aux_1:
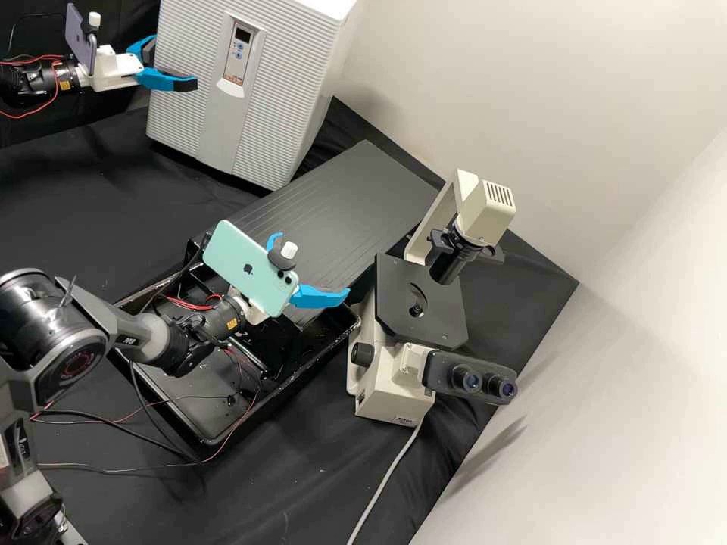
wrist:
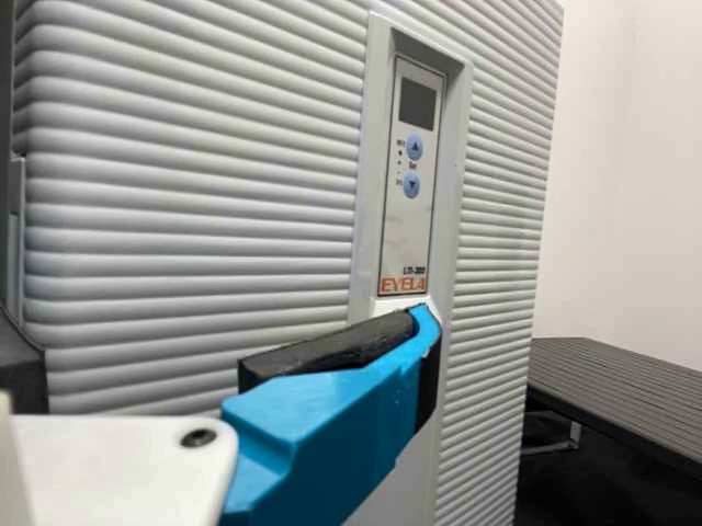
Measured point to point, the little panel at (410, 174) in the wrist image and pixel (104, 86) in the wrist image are 136 mm apart.
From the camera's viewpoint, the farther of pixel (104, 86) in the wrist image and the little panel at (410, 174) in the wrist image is the little panel at (410, 174) in the wrist image.
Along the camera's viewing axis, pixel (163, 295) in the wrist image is 160 mm out.
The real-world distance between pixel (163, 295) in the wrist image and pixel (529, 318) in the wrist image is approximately 253 mm.
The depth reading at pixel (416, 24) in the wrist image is 226 mm.
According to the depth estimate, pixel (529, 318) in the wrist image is 334 mm from the camera.
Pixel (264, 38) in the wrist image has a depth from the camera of 176 mm.
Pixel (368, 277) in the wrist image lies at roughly 219 mm from the camera.
